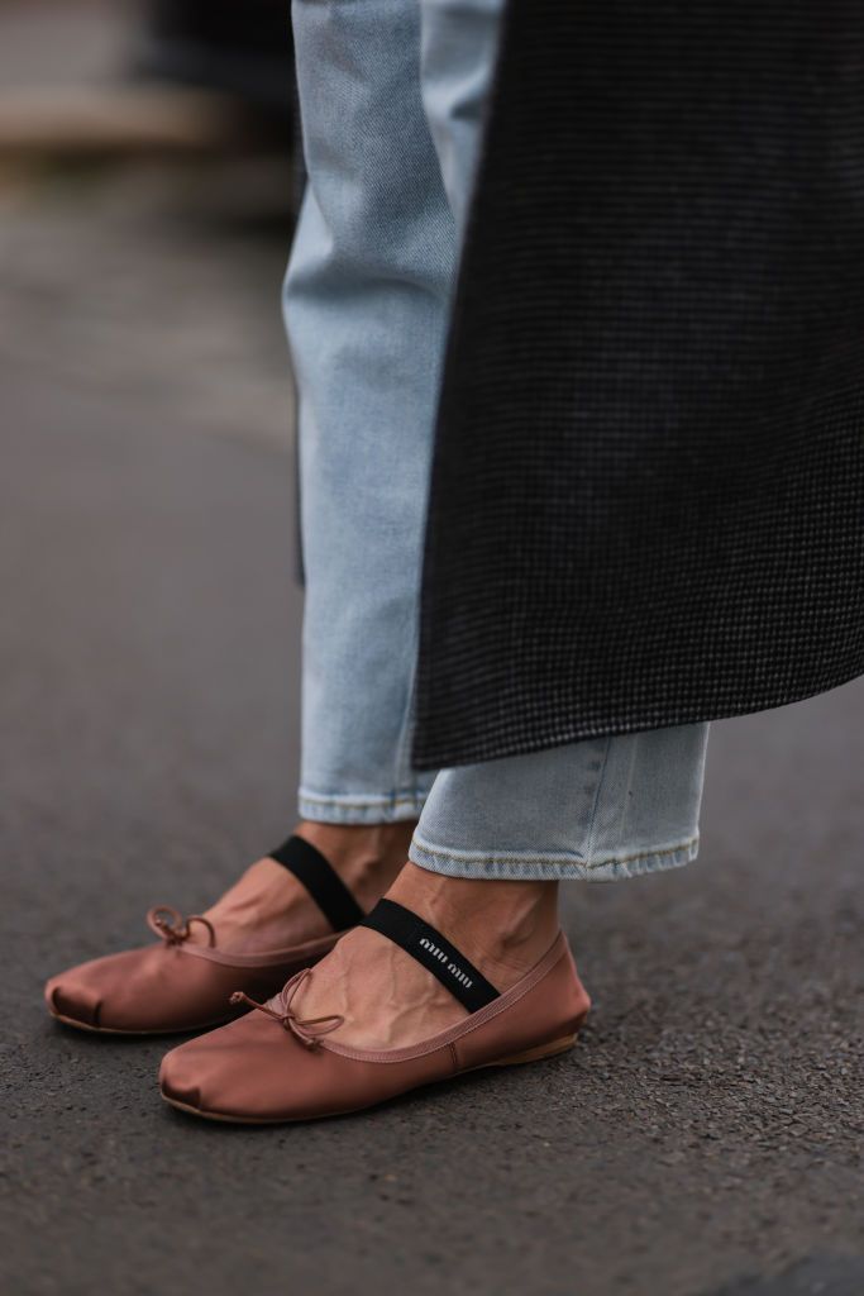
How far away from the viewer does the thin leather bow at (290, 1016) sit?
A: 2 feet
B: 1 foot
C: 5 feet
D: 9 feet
C
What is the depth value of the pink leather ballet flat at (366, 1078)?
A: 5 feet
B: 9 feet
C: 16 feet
A
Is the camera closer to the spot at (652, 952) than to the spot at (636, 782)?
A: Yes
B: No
B
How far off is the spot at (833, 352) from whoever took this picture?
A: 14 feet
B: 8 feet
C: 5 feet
C
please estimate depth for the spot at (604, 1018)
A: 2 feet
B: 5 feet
B
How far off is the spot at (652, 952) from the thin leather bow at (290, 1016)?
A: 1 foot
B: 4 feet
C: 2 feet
A
